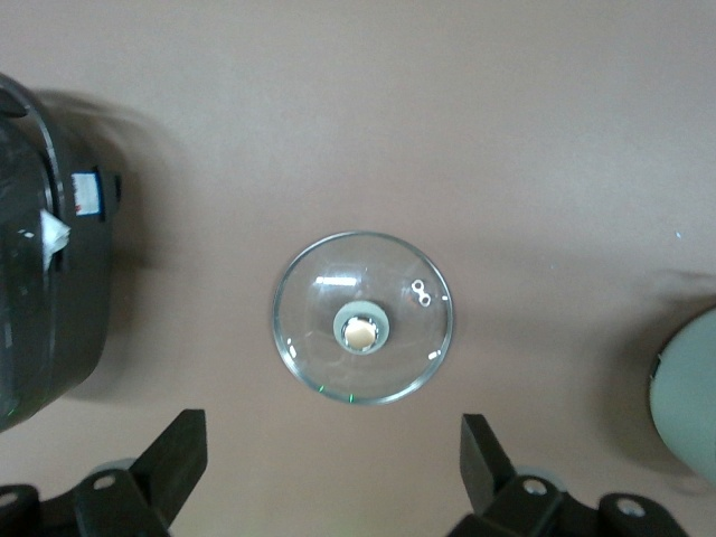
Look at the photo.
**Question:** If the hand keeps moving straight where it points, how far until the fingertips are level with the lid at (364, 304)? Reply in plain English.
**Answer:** 390 mm more.

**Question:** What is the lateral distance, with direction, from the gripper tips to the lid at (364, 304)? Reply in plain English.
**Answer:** Looks like 13 mm to the right.

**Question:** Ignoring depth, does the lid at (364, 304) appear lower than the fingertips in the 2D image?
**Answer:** No.

